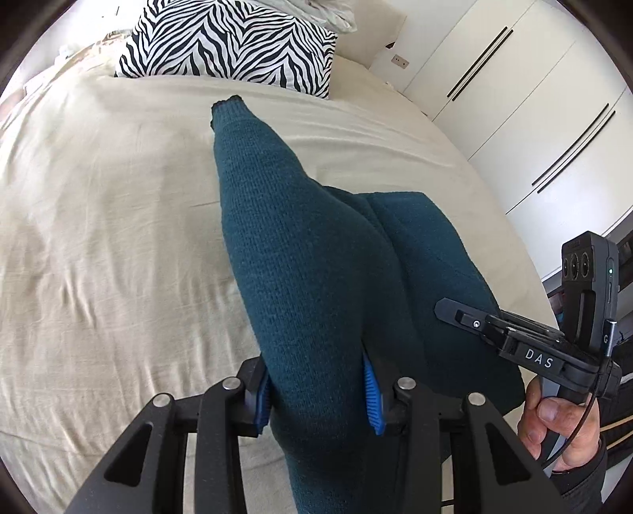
What's the depth of the surface at column 224, row 76 in this frame?
405 millimetres
Estimate the camera's range to the surface at column 148, row 321.
145 millimetres
In terms of distance to the camera, which is greater: the surface at column 152, row 123 or the surface at column 271, row 111?
the surface at column 271, row 111
What's the difference between how far the surface at column 390, row 125 is and how far the surface at column 266, row 278 is from the camera?
493 millimetres
What's the z-distance of the surface at column 329, row 437 from the camera?
83 millimetres
Estimate the real-world distance between the surface at column 152, row 123 and the surface at column 266, row 278.
334 millimetres
